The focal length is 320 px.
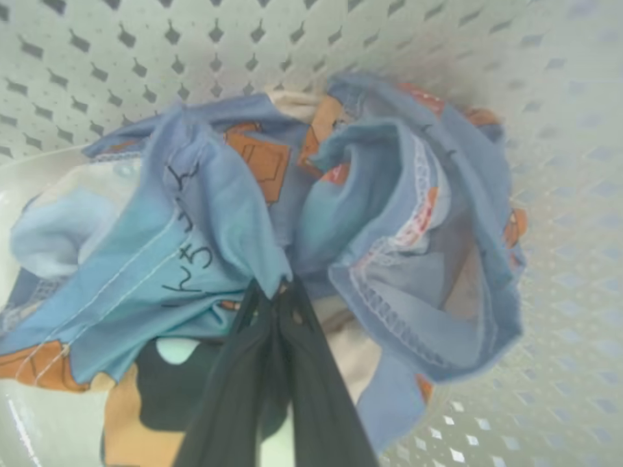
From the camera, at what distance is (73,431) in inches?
5.34

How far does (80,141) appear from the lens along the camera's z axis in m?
0.11

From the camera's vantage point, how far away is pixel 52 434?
13.2cm

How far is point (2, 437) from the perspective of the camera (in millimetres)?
121

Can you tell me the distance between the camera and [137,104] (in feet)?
0.35

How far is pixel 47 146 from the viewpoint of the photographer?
105 millimetres

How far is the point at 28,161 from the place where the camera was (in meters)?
0.11

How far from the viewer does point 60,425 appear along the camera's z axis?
0.437ft
